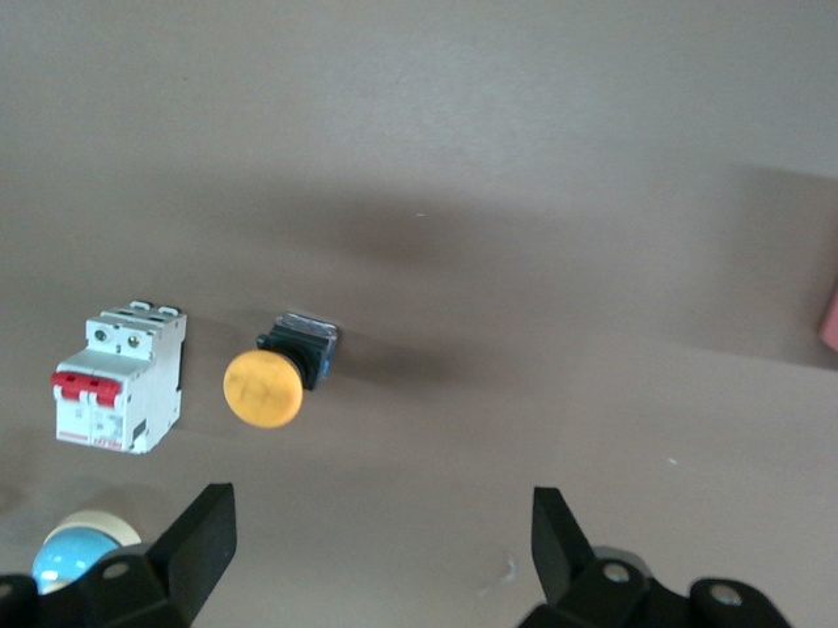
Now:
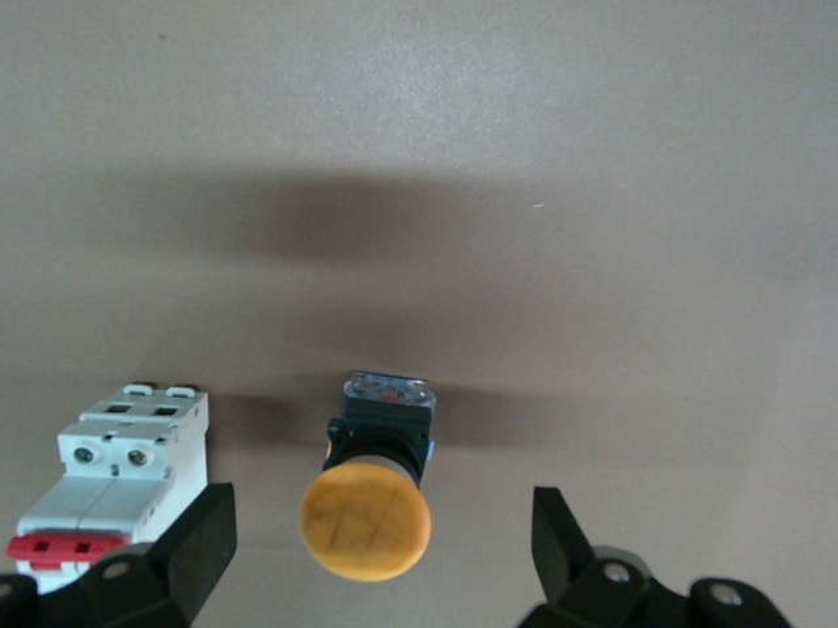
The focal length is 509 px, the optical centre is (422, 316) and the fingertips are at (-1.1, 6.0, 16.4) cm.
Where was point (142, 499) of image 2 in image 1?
[133, 366]
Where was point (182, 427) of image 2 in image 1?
[165, 330]
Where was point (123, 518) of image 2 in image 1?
[120, 373]
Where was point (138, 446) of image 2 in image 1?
[135, 334]
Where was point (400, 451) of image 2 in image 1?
[298, 358]
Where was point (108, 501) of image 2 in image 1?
[112, 364]
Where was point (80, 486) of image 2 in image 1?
[96, 354]
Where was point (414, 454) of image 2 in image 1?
[307, 362]
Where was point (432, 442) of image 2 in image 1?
[327, 361]
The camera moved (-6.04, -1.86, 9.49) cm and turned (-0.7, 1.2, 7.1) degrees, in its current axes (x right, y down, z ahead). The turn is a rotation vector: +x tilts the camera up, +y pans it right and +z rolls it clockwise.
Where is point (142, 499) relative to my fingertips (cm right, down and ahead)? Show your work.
In image 1: (133, 366)
Lens distortion: small
With the camera's turn undone = (133, 366) rotated by (0.7, -1.2, -7.1) degrees = (127, 397)
Disparity in y = 397 - 499 = -102 px
Pixels from centre = 397 - 316 = 81 px
Depth = (focal length · move down - pixels from centre · move ahead) / disparity = (509 · (-1.86) - 81 · 9.49) / (-102) = (-946.74 - 768.69) / (-102) = -1715.43 / (-102) = 16.8 cm
Right of the camera ≈ -9.3 cm
Down from the camera ≈ 6.2 cm
Offset = (right, down, depth) - fingertips = (-9.3, 6.2, 16.8) - (-1.1, 6.0, 16.4) = (-8.2, 0.2, 0.4) cm
Between the fingers? no
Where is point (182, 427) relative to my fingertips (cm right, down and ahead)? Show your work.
In image 1: (165, 330)
Lens distortion: small
With the camera's turn undone = (165, 330) rotated by (0.7, -1.2, -7.1) degrees = (155, 357)
Disparity in y = 357 - 427 = -70 px
Pixels from centre = 357 - 316 = 41 px
Depth = (focal length · move down - pixels from centre · move ahead) / disparity = (509 · (-1.86) - 41 · 9.49) / (-70) = (-946.74 - 389.09) / (-70) = -1335.83 / (-70) = 19.1 cm
Right of the camera = (x - centre x) · depth / focal length = (182 - 422) · 19.1 / 509 = -9.0 cm
Down from the camera = (y - centre y) · depth / focal length = (427 - 316) · 19.1 / 509 = 4.2 cm
Offset = (right, down, depth) - fingertips = (-9.0, 4.2, 19.1) - (-1.1, 6.0, 16.4) = (-7.9, -1.8, 2.7) cm
Between the fingers? no
